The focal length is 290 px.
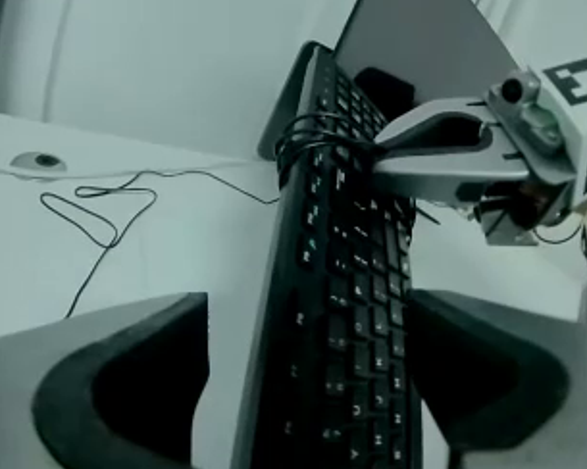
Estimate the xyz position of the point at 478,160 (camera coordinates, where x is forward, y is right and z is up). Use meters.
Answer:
(0.159, 0.117, 0.041)

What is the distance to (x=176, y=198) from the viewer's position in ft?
1.186

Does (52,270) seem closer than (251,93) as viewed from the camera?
Yes

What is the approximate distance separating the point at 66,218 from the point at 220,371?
20.6 centimetres

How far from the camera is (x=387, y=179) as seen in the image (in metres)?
0.178

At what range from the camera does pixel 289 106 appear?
0.457 meters

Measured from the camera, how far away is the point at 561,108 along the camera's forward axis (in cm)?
12.5

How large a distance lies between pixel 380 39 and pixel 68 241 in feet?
1.539

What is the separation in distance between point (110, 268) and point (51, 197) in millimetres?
115

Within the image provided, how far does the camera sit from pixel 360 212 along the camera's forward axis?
0.585ft

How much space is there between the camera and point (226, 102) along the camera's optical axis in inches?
20.84

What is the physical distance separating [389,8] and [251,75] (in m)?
0.302

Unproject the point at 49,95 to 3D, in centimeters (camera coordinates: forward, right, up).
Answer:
(36.1, -41.4, 20.1)

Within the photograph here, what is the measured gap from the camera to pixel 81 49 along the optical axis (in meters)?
0.344

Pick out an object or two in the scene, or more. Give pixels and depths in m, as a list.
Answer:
- keyboard (343,233): 0.159 m

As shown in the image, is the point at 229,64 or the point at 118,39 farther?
the point at 229,64

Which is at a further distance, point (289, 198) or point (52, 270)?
point (52, 270)

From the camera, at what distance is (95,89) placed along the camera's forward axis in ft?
1.315
